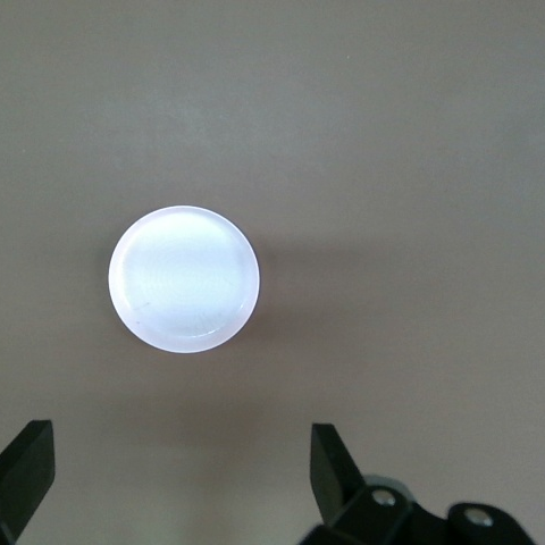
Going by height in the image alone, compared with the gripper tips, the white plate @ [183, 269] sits higher.
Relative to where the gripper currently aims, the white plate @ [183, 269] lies 1 in to the left and 1 in up.
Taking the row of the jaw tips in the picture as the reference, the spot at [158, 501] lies below it.
